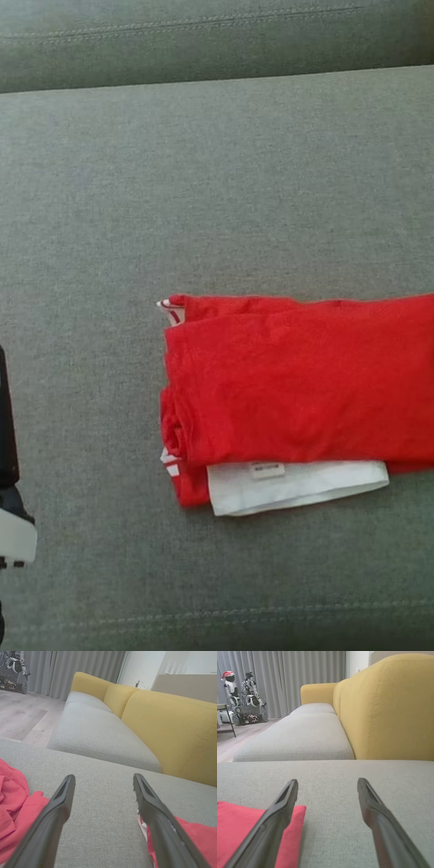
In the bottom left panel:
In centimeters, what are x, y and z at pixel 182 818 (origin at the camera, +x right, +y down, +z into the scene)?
(16.3, 13.0, 32.1)

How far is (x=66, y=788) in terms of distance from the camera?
8.9cm

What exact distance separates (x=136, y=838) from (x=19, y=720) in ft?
5.634

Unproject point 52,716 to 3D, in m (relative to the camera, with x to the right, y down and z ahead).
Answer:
(-0.785, -0.601, 2.042)

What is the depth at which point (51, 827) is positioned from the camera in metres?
0.065

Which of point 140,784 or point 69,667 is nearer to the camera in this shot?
point 140,784

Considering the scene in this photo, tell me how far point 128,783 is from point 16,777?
251 mm

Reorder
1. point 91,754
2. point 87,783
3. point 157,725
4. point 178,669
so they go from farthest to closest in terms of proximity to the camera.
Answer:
point 178,669 → point 157,725 → point 91,754 → point 87,783

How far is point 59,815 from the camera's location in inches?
2.88

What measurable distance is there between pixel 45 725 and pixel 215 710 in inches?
60.68

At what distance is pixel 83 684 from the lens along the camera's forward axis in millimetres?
2662

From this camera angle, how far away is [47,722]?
1768 mm

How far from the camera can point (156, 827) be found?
0.225 feet

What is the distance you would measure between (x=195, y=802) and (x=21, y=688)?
3.338m

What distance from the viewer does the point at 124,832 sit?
0.243 m

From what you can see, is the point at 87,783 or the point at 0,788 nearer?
the point at 0,788

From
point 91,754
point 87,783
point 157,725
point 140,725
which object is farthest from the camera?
point 140,725

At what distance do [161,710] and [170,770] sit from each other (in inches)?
16.78

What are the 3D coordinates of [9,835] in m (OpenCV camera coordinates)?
(-0.115, 0.088, 0.159)

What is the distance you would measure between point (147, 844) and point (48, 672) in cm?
380.1

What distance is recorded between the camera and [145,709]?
116.7 cm

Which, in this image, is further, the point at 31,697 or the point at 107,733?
the point at 31,697

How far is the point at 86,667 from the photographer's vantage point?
327.8cm
